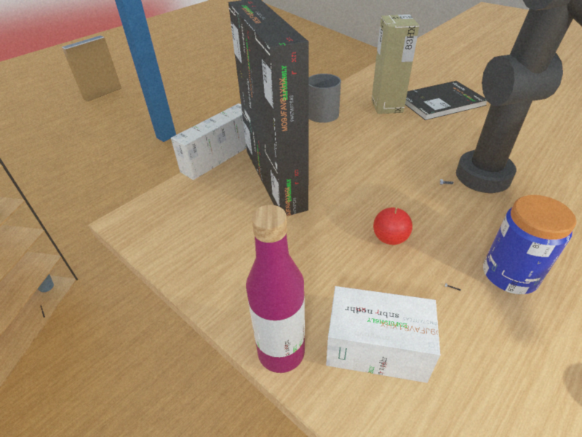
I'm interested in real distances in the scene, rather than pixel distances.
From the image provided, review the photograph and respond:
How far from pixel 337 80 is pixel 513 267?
56.8 centimetres

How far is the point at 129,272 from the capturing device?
180.9 centimetres

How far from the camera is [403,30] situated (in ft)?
2.633

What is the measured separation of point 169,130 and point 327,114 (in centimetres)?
196.5

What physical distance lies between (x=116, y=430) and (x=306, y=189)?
1.175 meters

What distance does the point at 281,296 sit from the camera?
377mm

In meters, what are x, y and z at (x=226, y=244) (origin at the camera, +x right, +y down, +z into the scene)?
(-0.104, 0.042, 0.635)

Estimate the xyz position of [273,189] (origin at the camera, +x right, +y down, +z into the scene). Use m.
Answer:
(-0.030, -0.050, 0.671)

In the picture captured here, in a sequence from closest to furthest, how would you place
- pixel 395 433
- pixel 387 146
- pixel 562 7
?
pixel 395 433, pixel 562 7, pixel 387 146

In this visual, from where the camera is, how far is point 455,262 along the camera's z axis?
59.3 cm

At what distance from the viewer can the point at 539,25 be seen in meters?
0.529

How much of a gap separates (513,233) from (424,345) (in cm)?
19.4

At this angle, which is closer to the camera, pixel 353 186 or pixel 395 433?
pixel 395 433

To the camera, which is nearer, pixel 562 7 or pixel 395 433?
pixel 395 433

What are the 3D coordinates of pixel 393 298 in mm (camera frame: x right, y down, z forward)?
(122, 96, 468)

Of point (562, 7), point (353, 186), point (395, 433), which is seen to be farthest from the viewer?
point (353, 186)

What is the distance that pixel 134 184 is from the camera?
229.3 centimetres

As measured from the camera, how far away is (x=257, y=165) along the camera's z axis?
74.8 centimetres

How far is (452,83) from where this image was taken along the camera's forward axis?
1003mm

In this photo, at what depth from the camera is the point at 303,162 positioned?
2.011ft

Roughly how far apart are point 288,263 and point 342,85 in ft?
2.604

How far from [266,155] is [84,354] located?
1.313m
